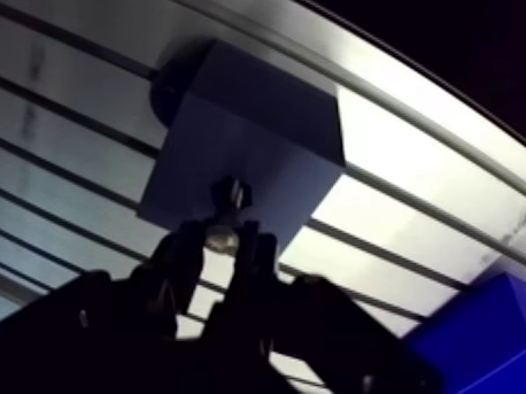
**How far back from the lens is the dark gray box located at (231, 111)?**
around 17.4 cm

